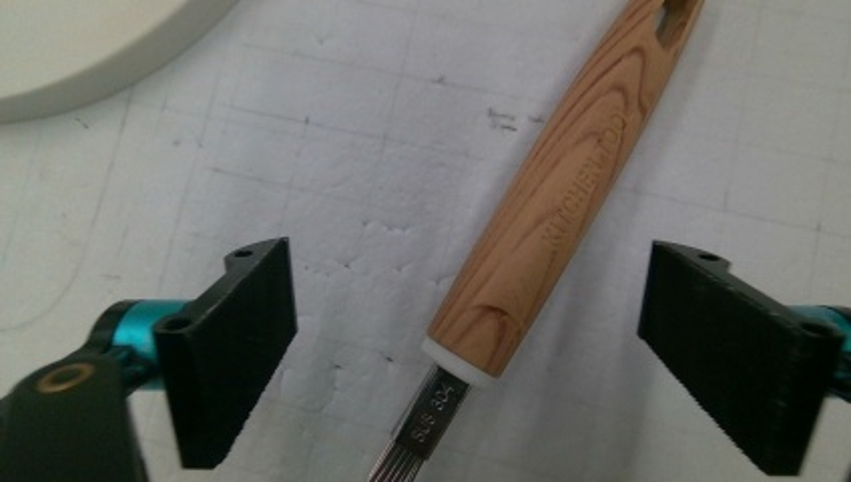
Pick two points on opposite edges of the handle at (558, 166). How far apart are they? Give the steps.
Actual size ≈ 2.0 cm
Edge pixels: (532, 151), (605, 193)
Size in pixels = √((605 − 532)² + (193 − 151)²) = 84 px
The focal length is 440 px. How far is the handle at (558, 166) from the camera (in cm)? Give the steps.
Distance from the camera = focal length × actual size / size in pixels = 440 × 2.0 / 84 = 10.5 cm
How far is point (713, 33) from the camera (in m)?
0.122
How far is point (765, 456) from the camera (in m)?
0.065
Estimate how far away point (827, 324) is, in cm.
6.1
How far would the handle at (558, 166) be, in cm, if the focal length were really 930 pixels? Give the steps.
Distance from the camera = focal length × actual size / size in pixels = 930 × 2.0 / 84 = 22.1 cm
